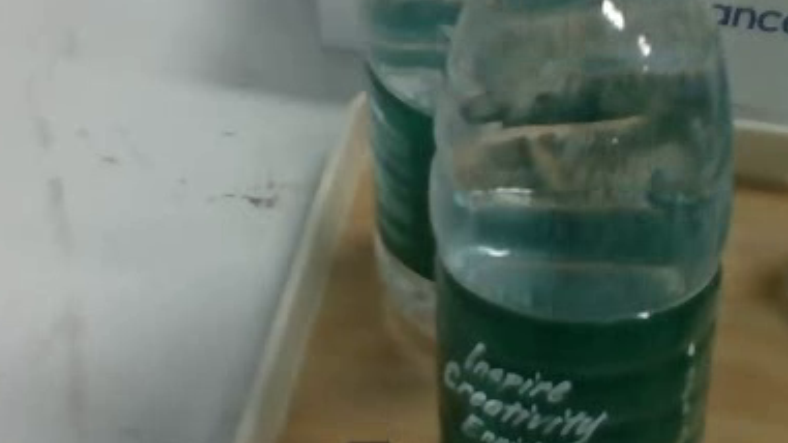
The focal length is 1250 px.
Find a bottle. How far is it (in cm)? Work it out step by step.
Pixel: (584, 131)
Edges: (433, 207), (729, 207)
Apparent span = 729 - 433 = 296 px
Actual span ≈ 5.6 cm
Distance = focal length × actual span / apparent span = 1250 × 5.6 / 296 = 23.6 cm
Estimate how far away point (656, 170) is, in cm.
22.7
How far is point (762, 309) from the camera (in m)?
0.372
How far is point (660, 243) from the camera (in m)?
0.232
